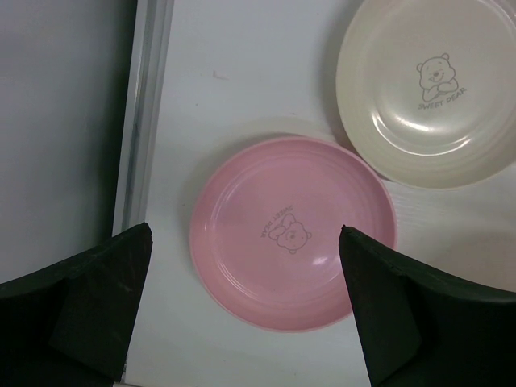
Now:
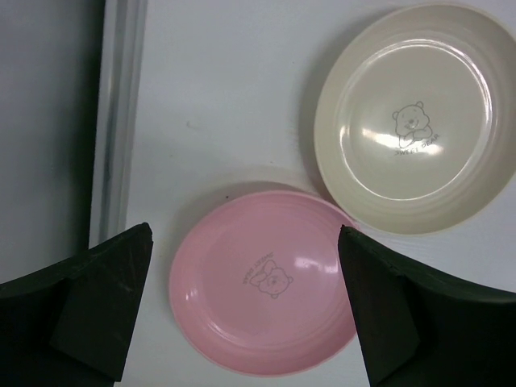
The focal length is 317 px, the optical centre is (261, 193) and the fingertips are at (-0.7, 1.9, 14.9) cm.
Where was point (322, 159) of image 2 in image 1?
[345, 111]
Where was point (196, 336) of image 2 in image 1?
[214, 288]
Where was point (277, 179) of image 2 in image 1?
[299, 129]
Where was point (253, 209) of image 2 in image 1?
[274, 158]
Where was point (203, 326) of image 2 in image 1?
[222, 279]
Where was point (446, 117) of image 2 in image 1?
[473, 69]
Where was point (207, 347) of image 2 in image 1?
[225, 299]
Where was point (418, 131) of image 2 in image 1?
[443, 84]
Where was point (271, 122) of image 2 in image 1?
[294, 74]
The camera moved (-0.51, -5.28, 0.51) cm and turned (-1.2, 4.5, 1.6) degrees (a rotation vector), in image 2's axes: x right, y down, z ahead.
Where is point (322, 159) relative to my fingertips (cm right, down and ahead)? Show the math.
Match in image 1: (345, 111)
Lens distortion: small
With the camera's turn undone = (345, 111) rotated by (1.2, -4.5, -1.6) degrees = (317, 103)
Parallax in y = 103 − 159 = -56 px
Pixels from centre = 103 − 193 = -90 px
Depth = (focal length × move down − pixels from centre × move ahead) / parallax = (317 × (-5.28) − (-90) × 0.51) / (-56) = (-1673.76 − (-45.9)) / (-56) = -1627.86 / (-56) = 29.1 cm
Right of the camera ≈ 5.7 cm
Down from the camera ≈ -3.2 cm
Offset = (right, down, depth) − fingertips = (5.7, -3.2, 29.1) − (-0.7, 1.9, 14.9) = (6.4, -5.1, 14.2) cm
Between the fingers? no
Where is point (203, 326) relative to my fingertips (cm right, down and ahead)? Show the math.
Match in image 1: (222, 279)
Lens distortion: small
With the camera's turn undone = (222, 279) rotated by (1.2, -4.5, -1.6) degrees = (199, 274)
Parallax in y = 274 − 326 = -52 px
Pixels from centre = 274 − 193 = 81 px
Depth = (focal length × move down − pixels from centre × move ahead) / parallax = (317 × (-5.28) − 81 × 0.51) / (-52) = (-1673.76 − 41.31) / (-52) = -1715.07 / (-52) = 33.0 cm
Right of the camera = (x − centre x) × depth / focal length = (203 − 261) × 33.0 / 317 = -6.0 cm
Down from the camera = (y − centre y) × depth / focal length = (326 − 193) × 33.0 / 317 = 13.8 cm
Offset = (right, down, depth) − fingertips = (-6.0, 13.8, 33.0) − (-0.7, 1.9, 14.9) = (-5.3, 11.9, 18.1) cm
Between the fingers? no
